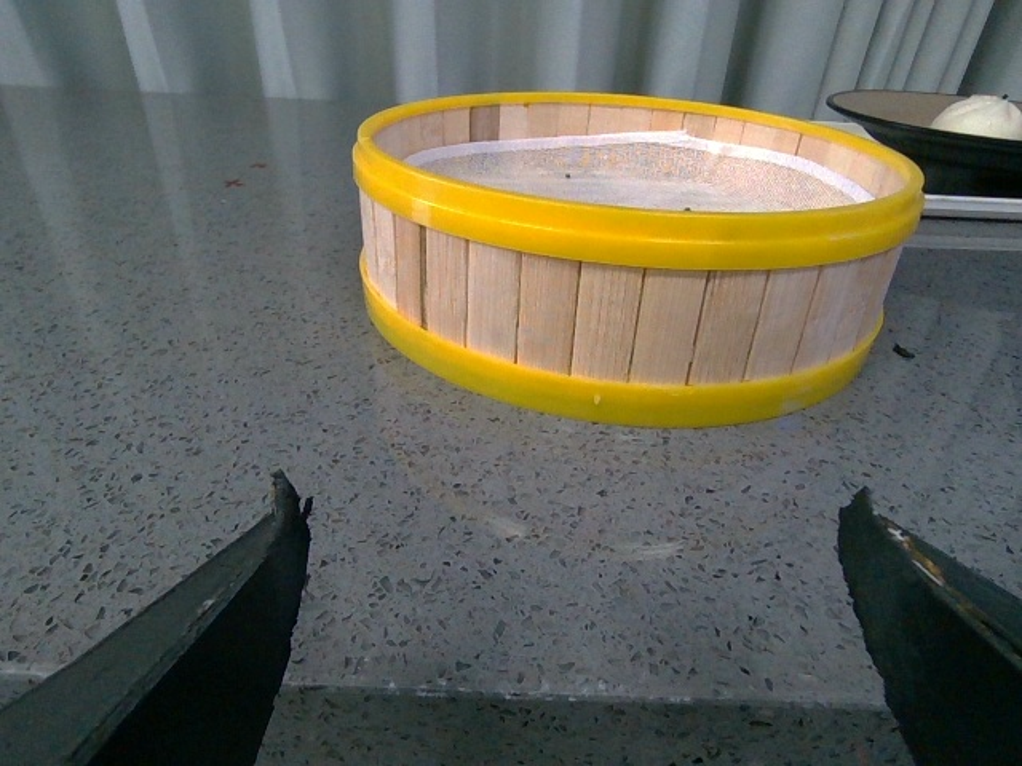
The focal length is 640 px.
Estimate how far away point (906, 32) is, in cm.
65.6
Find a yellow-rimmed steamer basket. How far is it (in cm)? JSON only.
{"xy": [577, 310], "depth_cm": 18.2}
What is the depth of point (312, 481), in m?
0.17
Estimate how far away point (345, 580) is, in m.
0.14
